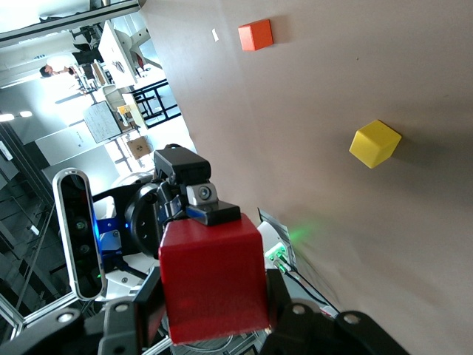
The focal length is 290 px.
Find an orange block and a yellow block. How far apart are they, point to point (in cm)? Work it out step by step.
Orange block: at (254, 34), depth ≈ 59.1 cm
Yellow block: at (376, 143), depth ≈ 43.8 cm
Offset in the image plane ≈ 30.4 cm
Depth offset = 59.1 - 43.8 = 15.3 cm
Straight-line distance = √(offset in the image plane² + depth offset²) = √(30.4² + 15.3²) = 34.0 cm
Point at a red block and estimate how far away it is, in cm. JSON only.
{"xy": [213, 279], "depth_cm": 13.2}
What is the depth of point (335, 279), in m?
0.870
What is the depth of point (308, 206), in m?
0.808
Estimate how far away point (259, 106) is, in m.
0.791
